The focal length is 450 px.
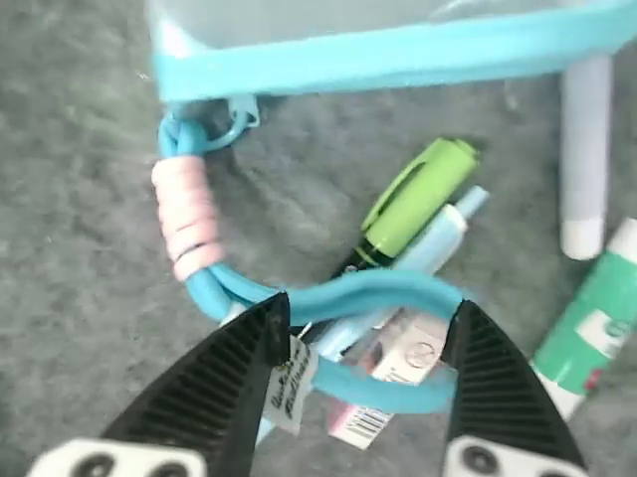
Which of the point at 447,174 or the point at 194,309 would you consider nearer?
the point at 447,174

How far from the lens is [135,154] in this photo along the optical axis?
138 mm

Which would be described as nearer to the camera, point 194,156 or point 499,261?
point 194,156

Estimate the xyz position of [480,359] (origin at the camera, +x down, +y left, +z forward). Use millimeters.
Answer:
(27, -35, 102)

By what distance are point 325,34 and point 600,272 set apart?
114mm

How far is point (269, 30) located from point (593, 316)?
0.134 meters

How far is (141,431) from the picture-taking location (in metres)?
0.081

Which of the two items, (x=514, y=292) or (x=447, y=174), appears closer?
(x=447, y=174)

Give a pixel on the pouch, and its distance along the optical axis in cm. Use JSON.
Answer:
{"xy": [398, 47], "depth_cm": 10.0}

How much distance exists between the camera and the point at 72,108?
13.3cm

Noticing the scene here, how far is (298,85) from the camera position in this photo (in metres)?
0.106

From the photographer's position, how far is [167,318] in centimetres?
15.8

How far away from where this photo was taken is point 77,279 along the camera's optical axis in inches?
5.98

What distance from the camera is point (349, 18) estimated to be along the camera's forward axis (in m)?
0.128

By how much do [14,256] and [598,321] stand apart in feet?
0.630

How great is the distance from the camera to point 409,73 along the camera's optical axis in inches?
4.20

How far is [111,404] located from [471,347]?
137 millimetres

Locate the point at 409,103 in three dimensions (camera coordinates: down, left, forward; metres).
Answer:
(-0.041, -0.025, 0.136)
